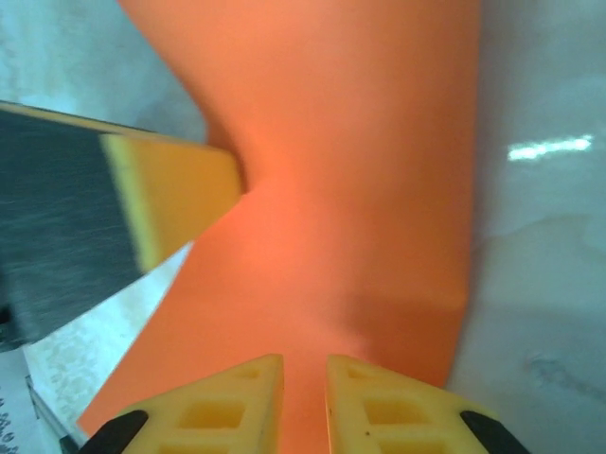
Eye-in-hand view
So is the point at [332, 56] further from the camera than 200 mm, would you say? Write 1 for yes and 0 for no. 0
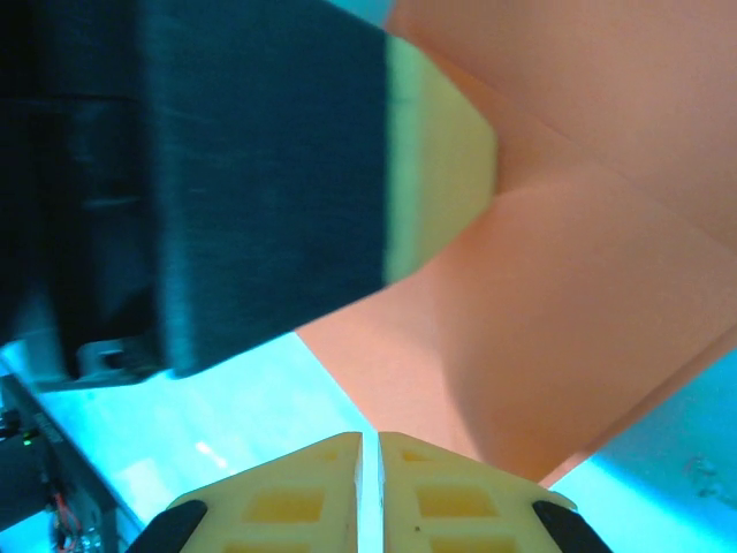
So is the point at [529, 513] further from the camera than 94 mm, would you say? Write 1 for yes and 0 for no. 0
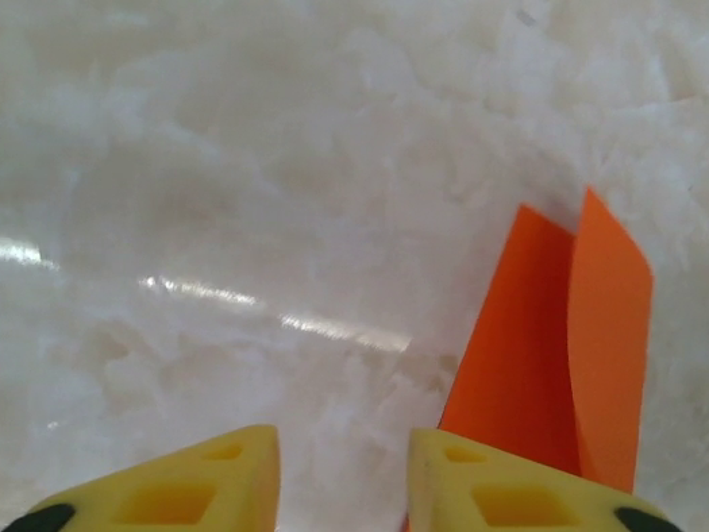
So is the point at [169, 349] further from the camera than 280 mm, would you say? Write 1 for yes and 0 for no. 0
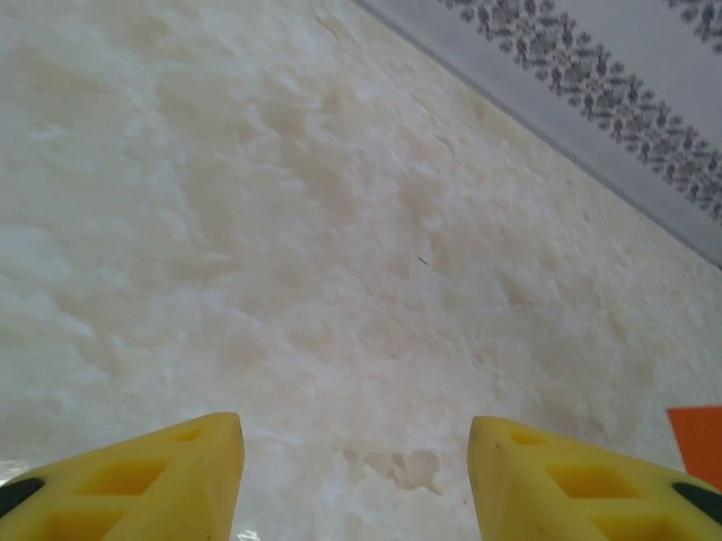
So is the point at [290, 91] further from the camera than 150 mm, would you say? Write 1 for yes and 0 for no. 1
